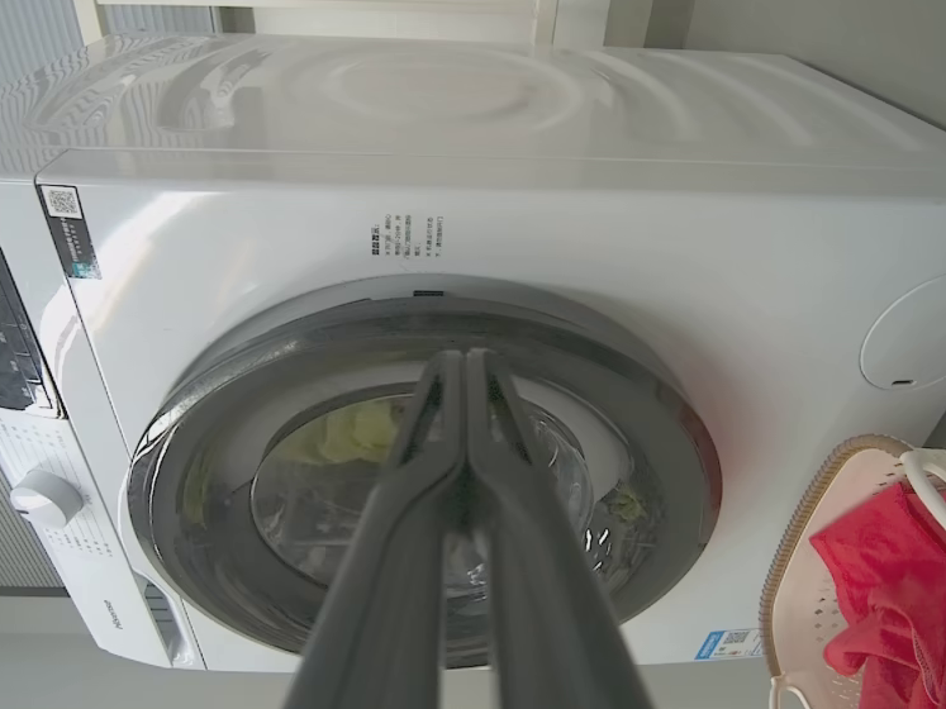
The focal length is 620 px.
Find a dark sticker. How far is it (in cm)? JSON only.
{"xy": [61, 201], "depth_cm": 35.6}
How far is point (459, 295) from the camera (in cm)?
37.3
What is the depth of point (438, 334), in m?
0.355
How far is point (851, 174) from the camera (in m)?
0.376
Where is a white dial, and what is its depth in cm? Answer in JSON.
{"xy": [44, 495], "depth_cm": 48.6}
